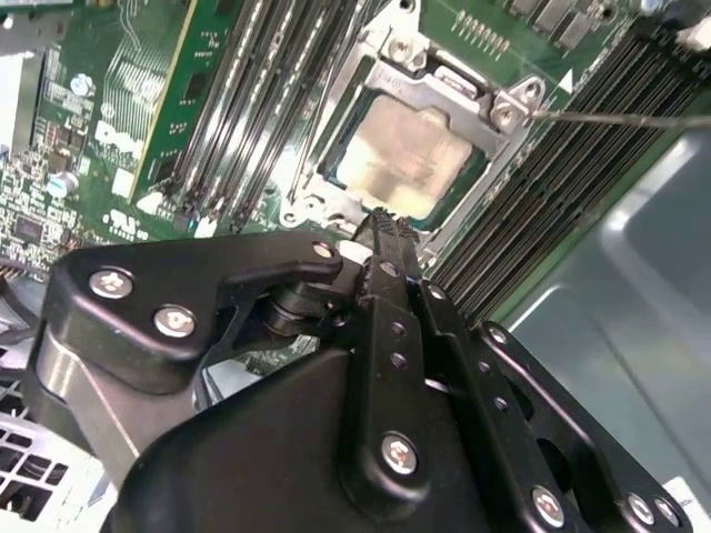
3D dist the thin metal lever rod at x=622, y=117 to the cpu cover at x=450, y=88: 3 in
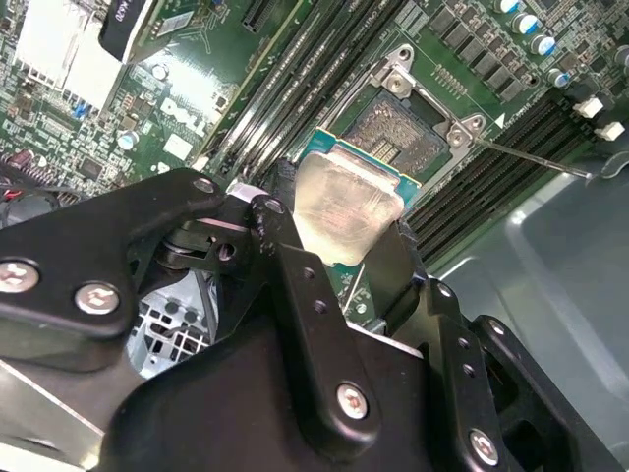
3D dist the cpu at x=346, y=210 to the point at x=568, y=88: 6 in
